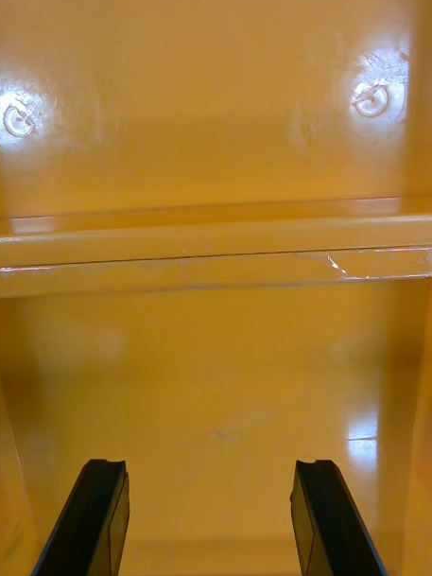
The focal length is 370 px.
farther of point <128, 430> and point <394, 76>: point <128, 430>
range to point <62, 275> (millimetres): 177
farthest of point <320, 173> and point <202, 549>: point <202, 549>
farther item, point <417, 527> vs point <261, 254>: point <417, 527>
